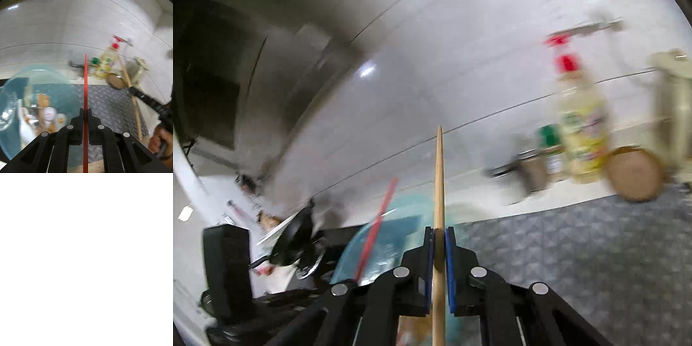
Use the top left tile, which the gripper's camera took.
Query: Does the point at (97, 107) appear closer to the camera than the point at (124, 90) in this picture? Yes or no?
Result: Yes.
Query: Are the camera and the point at (39, 77) more than 200 millimetres apart? Yes or no?
Result: Yes.
Query: Work out how far the teal bowl at (54, 91) is from the camera's viewpoint. Tell me briefly.
Result: Roughly 345 millimetres.
Query: Please compare the point at (73, 96) and the point at (115, 75) and say which is nearer to the camera. Answer in a sentence.
Result: The point at (73, 96) is in front.
Query: What distance separates the point at (124, 90) from the teal bowl at (54, 91)? Tell me briefly.
Result: roughly 423 millimetres
